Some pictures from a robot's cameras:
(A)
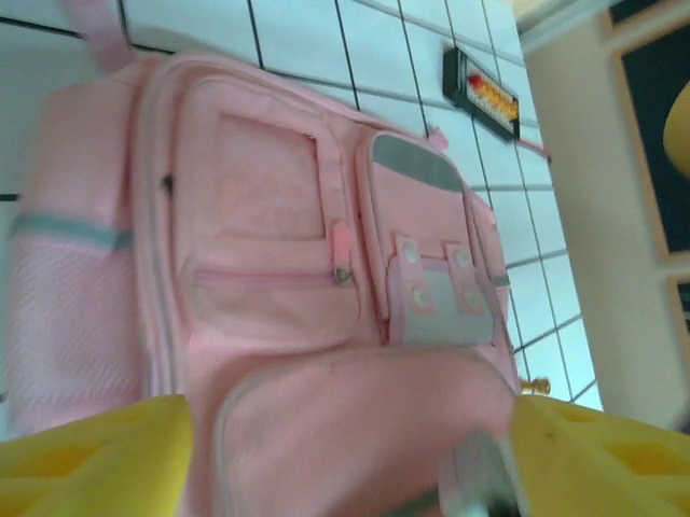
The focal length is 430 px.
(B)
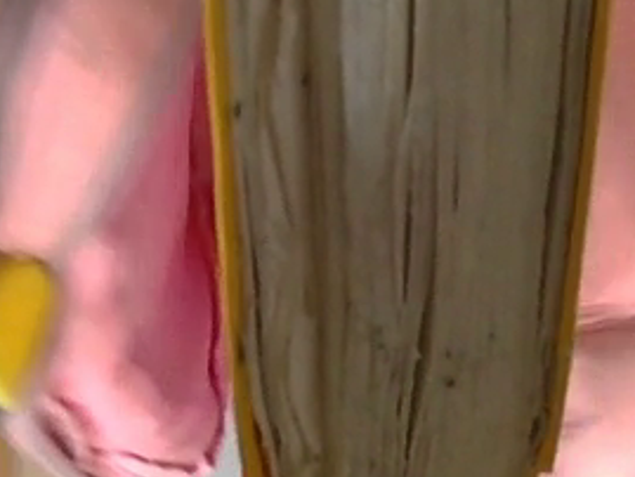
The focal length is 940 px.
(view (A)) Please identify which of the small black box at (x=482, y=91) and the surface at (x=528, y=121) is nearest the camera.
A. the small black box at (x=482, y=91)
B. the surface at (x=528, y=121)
A
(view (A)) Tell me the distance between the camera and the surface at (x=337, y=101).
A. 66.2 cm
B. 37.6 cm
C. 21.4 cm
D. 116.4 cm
B
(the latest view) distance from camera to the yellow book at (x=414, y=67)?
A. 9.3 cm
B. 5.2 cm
B
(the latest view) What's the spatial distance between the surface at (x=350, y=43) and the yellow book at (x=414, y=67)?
0.4 cm
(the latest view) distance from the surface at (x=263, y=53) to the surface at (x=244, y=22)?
0.2 cm
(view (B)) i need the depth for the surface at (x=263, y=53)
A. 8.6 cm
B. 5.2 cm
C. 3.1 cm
B
